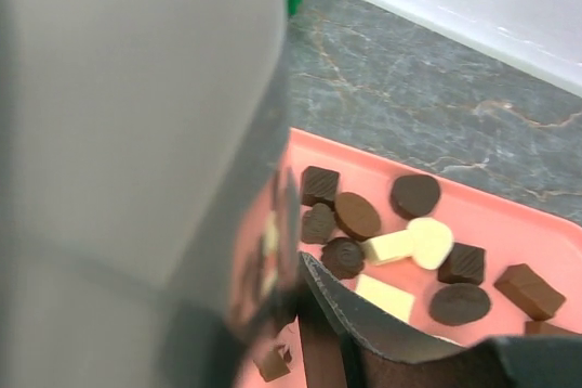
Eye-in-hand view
Hey, how wide's the chocolate near (x=519, y=284)?
Maybe 23 mm.
I want to know how far the chocolate near (x=519, y=284) is from the camera.
Roughly 269 mm from the viewpoint.
